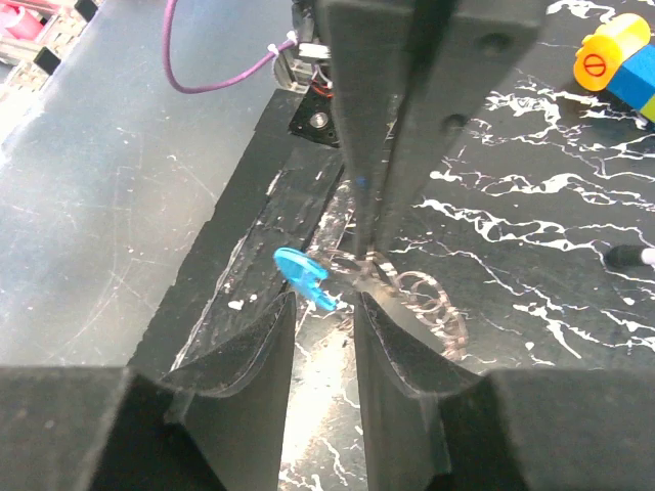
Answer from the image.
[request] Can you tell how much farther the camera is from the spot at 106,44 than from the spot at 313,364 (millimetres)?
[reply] 230 millimetres
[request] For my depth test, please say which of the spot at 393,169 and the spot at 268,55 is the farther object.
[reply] the spot at 268,55
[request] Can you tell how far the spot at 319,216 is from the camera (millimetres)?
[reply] 432 millimetres
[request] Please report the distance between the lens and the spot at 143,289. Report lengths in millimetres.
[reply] 445 millimetres
